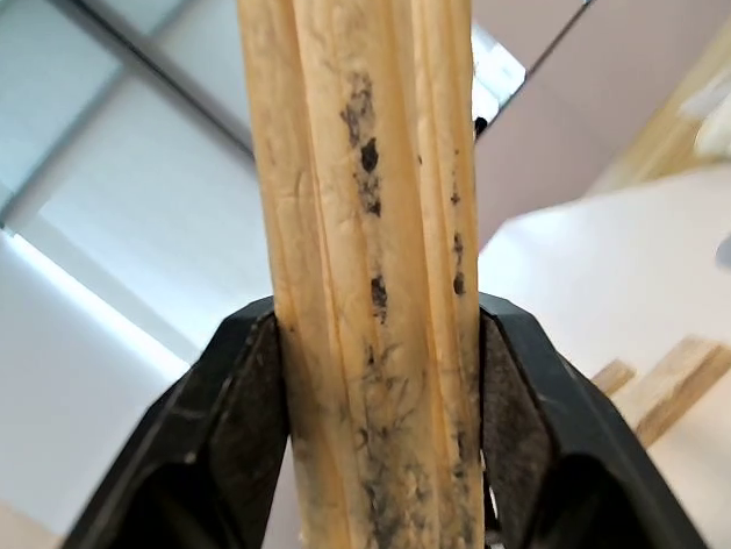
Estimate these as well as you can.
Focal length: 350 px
Tell me the distance between the camera and the upright leg @ (367, 287). Use a full sentence.
The z-distance from the camera to the upright leg @ (367, 287) is 2.7in.
Give an estimate of the distance between the spot at (370, 220) and the upright leg @ (367, 287). Use a full sentence.
The distance separating the spot at (370, 220) and the upright leg @ (367, 287) is roughly 0.5in.
I want to know how far the spot at (221, 362) is from the spot at (389, 514). Use a full sentence.
The spot at (221, 362) and the spot at (389, 514) sit about 1.9in from each other.
please estimate depth for the spot at (221, 362)
Use a full sentence.
The spot at (221, 362) is at a depth of 2.4in.
How far would I have to move to get from the spot at (322, 40) to the spot at (303, 329) in a straight line? Use a full sentence.
In the real scene, the spot at (322, 40) and the spot at (303, 329) are separated by 2.2in, point to point.
What depth does the camera see the spot at (389, 514) at? Use a full sentence.
The spot at (389, 514) sits 2.9in from the camera.
Compute the depth of the spot at (322, 40) in camera coordinates. Use a full sentence.
The distance from the camera to the spot at (322, 40) is 2.7in.
